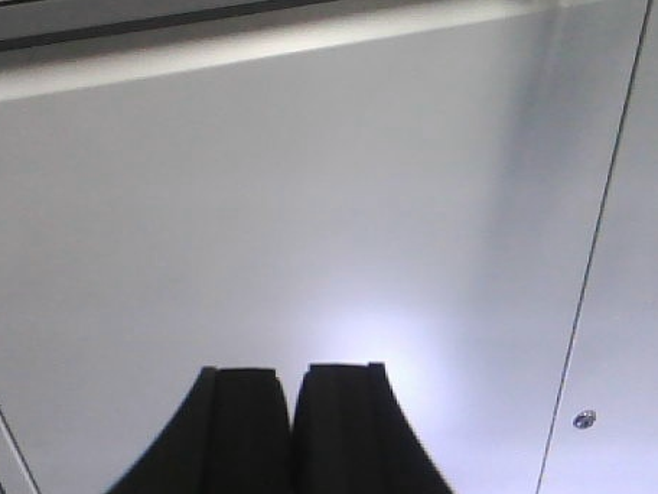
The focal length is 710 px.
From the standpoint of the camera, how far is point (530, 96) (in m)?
0.424

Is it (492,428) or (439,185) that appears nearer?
(439,185)

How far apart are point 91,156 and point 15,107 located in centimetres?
4.5

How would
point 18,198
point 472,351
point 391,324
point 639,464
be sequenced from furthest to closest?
point 639,464, point 472,351, point 391,324, point 18,198

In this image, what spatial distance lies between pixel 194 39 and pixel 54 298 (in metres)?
0.184

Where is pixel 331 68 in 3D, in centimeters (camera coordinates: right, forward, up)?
(0.1, 37.9, 9.5)

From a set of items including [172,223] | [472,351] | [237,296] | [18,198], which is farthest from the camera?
[472,351]

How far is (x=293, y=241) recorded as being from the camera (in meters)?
0.446

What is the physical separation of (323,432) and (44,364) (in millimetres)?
418

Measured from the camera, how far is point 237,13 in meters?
0.357

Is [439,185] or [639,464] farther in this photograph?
[639,464]

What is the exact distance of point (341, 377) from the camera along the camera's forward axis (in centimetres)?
10.1

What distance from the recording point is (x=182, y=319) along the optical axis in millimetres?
464

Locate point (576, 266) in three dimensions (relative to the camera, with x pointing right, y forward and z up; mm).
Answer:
(178, 526, -14)

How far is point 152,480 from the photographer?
8.1 cm

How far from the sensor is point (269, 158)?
40.3 centimetres

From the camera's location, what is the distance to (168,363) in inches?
19.06

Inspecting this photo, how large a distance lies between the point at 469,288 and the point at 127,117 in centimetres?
26.9

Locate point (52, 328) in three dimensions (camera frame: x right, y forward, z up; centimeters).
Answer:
(-17.4, 44.4, -5.2)

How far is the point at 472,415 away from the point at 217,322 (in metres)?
0.251

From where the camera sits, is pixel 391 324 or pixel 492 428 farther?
pixel 492 428

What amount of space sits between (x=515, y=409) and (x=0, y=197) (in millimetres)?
441

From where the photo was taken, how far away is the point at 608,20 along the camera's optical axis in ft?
1.336
